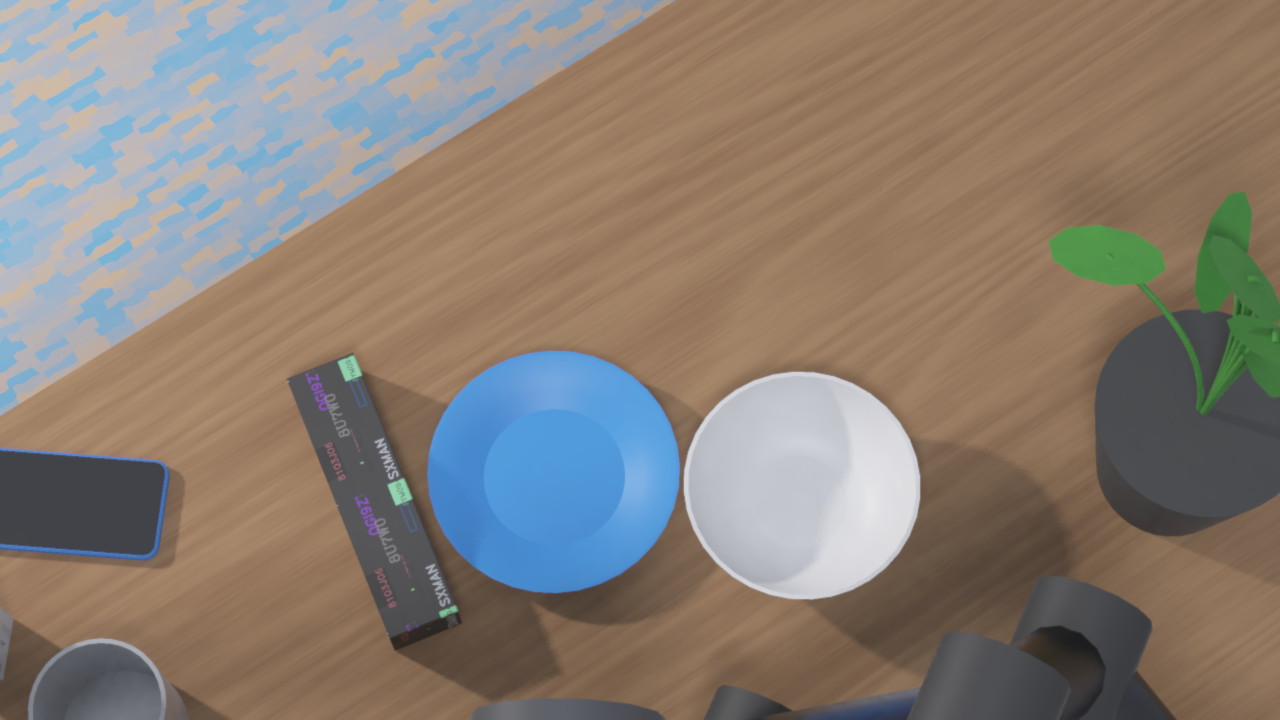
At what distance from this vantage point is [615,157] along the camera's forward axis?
1932mm

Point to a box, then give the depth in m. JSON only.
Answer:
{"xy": [374, 502], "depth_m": 1.808}

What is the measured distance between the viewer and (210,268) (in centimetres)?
282.9

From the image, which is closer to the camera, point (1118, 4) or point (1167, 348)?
point (1167, 348)

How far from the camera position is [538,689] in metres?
1.804

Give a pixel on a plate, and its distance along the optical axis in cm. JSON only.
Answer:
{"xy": [553, 471], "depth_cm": 185.0}

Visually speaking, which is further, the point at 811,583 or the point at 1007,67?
the point at 1007,67

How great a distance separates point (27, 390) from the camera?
2.786 meters

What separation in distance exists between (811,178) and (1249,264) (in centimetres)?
49.9

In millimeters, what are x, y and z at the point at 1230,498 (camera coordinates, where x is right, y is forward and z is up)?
(385, 1711, -90)

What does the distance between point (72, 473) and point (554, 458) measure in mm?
340

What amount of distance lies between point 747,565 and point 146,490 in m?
0.425

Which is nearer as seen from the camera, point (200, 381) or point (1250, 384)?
point (1250, 384)

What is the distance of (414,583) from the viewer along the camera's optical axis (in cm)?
178.9

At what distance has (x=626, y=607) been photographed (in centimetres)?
182.3

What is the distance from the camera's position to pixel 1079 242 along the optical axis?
65.36 inches

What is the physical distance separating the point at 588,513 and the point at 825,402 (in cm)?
18.4

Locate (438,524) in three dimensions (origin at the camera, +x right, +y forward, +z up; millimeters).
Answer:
(-142, 1843, -116)

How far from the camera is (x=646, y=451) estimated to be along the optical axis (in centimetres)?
184.7
